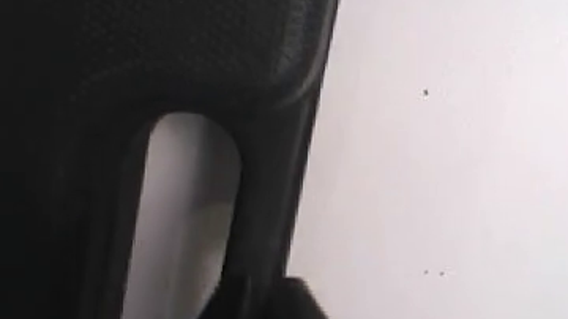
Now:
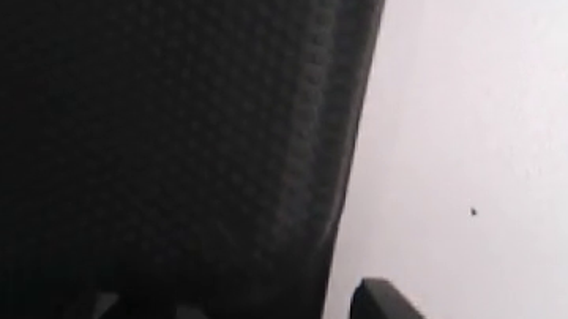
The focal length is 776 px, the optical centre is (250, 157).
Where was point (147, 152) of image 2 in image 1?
[200, 8]
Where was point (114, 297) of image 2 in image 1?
[175, 110]
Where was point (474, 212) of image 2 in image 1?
[427, 90]
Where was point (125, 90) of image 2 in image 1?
out of view
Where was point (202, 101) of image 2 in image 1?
out of view
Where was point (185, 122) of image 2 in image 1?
out of view
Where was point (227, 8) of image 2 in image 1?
out of view
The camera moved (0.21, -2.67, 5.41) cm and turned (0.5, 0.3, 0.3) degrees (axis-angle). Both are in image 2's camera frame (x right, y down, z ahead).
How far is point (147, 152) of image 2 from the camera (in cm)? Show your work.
Same point in image 1: (200, 8)
Lens distortion: small
Corrected for the turn = (200, 8) rotated by (-0.5, -0.3, -0.3) degrees = (195, 15)
Shift in y = 15 − 152 = -137 px
Pixels from centre = 15 − 157 = -142 px
Depth = (focal length × move down − pixels from centre × move ahead) / shift = (776 × (-2.67) − (-142) × 5.41) / (-137) = (-2071.92 − (-768.22)) / (-137) = -1303.7 / (-137) = 9.5 cm
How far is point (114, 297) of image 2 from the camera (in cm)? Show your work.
Same point in image 1: (175, 110)
Lens distortion: small
Corrected for the turn = (175, 110) rotated by (-0.5, -0.3, -0.3) degrees = (171, 117)
Shift in y = 117 − 297 = -180 px
Pixels from centre = 117 − 157 = -40 px
Depth = (focal length × move down − pixels from centre × move ahead) / shift = (776 × (-2.67) − (-40) × 5.41) / (-180) = (-2071.92 − (-216.4)) / (-180) = -1855.52 / (-180) = 10.3 cm
